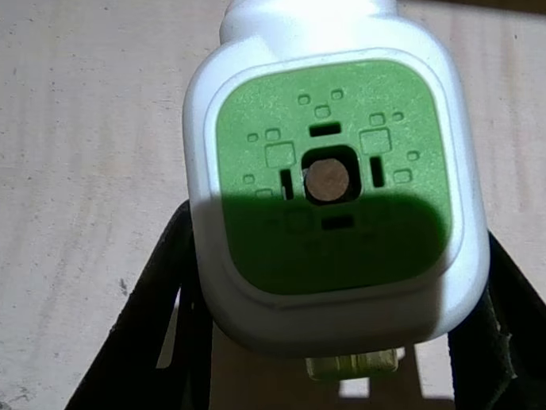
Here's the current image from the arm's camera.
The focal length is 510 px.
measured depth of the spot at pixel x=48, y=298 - 16.4 cm.
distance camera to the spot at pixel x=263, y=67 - 8.9 cm.
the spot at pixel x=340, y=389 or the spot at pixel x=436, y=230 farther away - The spot at pixel x=340, y=389.
